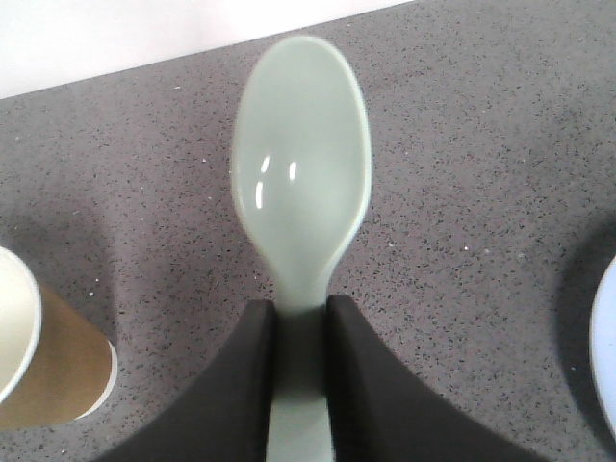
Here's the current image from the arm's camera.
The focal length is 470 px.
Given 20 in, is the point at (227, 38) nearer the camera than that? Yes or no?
Yes
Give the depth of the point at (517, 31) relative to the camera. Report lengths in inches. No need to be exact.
About 17 in from the camera.
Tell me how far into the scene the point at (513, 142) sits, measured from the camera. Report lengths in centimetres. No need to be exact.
It's 39 cm away.
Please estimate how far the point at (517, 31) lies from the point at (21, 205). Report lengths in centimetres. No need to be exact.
About 46 cm.
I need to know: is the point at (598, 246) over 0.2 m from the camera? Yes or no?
Yes
